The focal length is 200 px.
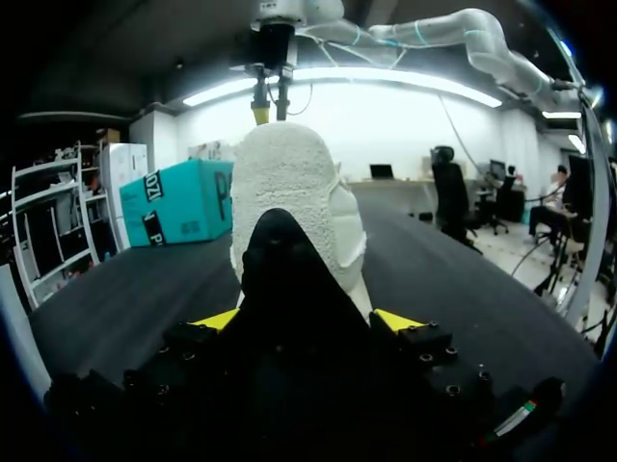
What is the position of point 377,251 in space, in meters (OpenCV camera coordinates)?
(0.082, 0.019, 0.236)

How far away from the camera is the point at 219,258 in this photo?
10.34 inches

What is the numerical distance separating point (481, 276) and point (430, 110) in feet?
12.631

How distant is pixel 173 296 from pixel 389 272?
0.712 ft

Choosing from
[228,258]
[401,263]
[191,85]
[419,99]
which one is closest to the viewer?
[401,263]

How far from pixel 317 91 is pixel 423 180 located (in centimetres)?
211.0

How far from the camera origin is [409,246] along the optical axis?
0.783ft

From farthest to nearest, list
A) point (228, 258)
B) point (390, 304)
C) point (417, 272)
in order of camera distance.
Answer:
point (228, 258)
point (417, 272)
point (390, 304)

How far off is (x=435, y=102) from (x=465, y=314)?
4059 mm

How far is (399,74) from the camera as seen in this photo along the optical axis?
2161mm

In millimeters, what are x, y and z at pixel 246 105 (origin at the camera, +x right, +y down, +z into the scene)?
(-1052, -2194, 2779)

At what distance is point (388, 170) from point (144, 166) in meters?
3.774

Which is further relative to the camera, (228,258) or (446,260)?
(228,258)

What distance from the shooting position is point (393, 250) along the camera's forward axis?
234mm

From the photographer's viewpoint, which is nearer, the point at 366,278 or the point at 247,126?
the point at 366,278

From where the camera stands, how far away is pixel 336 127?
2.799 m

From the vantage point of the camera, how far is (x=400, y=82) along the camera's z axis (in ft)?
8.164

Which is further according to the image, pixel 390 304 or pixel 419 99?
pixel 419 99

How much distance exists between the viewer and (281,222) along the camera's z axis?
0.283 ft

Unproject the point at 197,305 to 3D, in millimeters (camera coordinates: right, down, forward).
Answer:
(-99, 61, 154)

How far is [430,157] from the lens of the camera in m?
2.823

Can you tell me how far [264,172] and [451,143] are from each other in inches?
158.04

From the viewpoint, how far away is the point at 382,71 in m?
2.152
